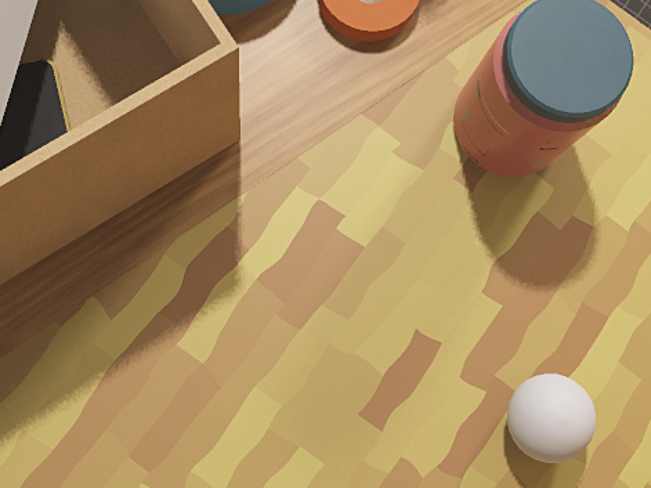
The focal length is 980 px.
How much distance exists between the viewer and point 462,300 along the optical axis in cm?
64.7

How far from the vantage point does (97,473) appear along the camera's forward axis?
611 mm

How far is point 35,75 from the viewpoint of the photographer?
63.7cm

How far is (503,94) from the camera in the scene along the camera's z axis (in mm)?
549

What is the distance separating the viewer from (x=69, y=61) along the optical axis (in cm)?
64.8

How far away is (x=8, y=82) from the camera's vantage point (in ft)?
1.873

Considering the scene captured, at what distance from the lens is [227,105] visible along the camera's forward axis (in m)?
0.564

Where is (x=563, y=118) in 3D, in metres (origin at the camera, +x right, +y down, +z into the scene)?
(0.132, -0.070, 0.535)

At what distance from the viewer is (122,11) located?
2.155ft

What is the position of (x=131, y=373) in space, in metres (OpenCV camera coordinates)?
(-0.122, 0.082, 0.622)

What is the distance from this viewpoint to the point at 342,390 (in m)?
0.631

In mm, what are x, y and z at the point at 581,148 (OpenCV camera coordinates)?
(178, -66, 671)
